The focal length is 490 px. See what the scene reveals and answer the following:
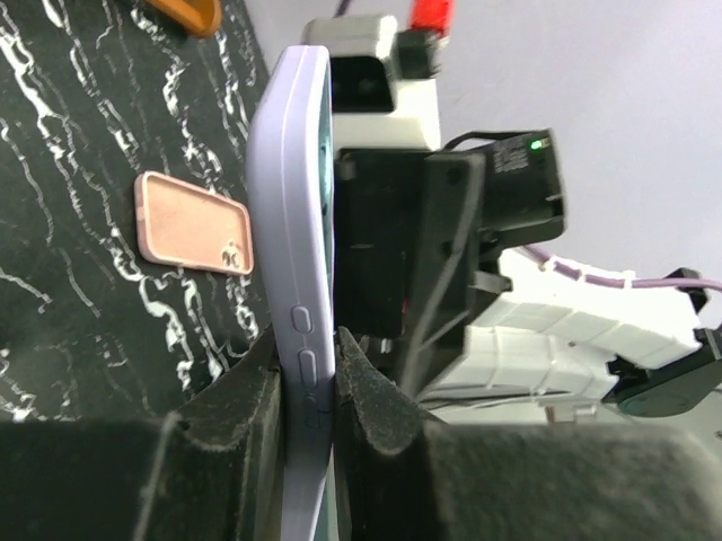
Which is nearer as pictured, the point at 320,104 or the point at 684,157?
the point at 320,104

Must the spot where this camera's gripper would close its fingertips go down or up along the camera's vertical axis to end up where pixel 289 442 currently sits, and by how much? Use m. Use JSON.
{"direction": "down", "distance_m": 0.018}

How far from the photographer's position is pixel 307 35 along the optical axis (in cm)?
22.1

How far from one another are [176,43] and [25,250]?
28.7 centimetres

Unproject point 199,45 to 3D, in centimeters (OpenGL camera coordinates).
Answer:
(-17.4, 24.2, -51.0)

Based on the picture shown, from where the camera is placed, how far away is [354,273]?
234 mm

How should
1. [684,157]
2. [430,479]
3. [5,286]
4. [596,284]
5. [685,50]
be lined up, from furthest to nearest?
1. [684,157]
2. [685,50]
3. [596,284]
4. [5,286]
5. [430,479]

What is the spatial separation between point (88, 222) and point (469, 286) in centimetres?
26.9

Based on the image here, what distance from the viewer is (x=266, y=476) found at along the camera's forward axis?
0.243 ft

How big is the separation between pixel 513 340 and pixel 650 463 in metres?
0.466

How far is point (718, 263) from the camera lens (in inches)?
26.99

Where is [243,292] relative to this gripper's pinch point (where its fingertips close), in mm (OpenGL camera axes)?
(-108, -4, -357)

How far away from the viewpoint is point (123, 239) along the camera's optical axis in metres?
0.362

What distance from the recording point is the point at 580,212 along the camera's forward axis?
0.694 meters

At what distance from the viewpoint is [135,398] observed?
0.346 metres

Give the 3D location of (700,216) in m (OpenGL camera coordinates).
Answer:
(0.435, 0.069, -0.665)

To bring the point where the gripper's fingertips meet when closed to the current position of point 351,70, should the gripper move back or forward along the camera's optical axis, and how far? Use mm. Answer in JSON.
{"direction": "forward", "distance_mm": 72}

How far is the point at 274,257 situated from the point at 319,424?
0.132ft

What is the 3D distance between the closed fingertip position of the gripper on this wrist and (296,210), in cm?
7.2

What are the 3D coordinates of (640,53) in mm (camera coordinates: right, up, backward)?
(325, 254, -600)

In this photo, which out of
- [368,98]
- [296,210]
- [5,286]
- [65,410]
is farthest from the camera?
[65,410]

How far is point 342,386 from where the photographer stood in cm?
9.5

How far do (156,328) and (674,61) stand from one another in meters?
0.638

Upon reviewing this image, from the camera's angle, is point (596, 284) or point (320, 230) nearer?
point (320, 230)

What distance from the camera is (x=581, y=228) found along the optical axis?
27.68 inches

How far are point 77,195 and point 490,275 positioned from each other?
0.302 m

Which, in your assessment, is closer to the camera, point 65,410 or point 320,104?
point 320,104
